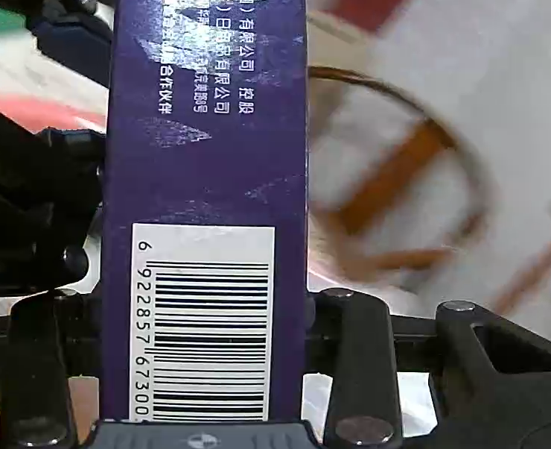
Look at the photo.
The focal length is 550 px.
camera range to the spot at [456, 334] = 8.6 centimetres.
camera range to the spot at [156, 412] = 8.4 centimetres.
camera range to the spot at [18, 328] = 8.2 centimetres.
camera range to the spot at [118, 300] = 8.6 centimetres.
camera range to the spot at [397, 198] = 144.4 centimetres.
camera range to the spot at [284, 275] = 9.1 centimetres.
